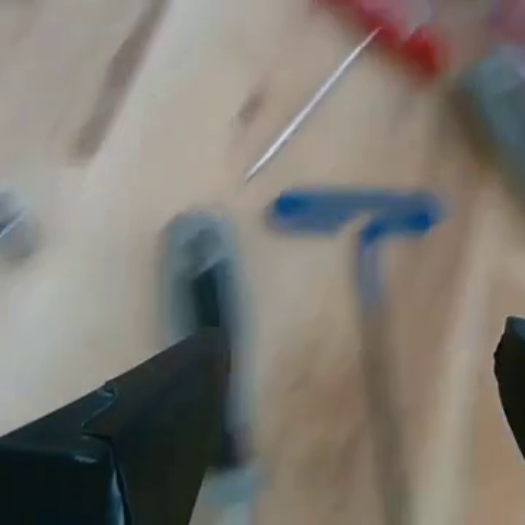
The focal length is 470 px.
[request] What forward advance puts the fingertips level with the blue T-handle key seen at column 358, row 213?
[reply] 11.4 cm
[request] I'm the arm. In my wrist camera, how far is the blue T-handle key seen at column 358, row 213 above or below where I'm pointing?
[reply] Up 0.5 cm
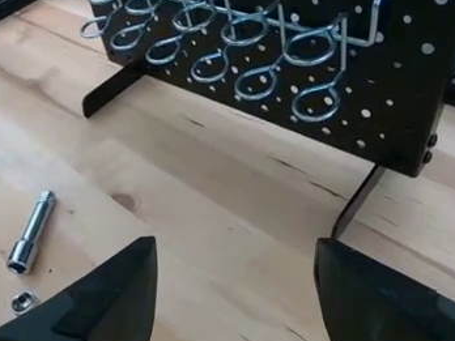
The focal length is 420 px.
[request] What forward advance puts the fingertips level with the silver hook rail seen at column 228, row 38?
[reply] 21.3 cm
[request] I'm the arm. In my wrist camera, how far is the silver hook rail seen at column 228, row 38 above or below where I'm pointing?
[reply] Up 4.5 cm
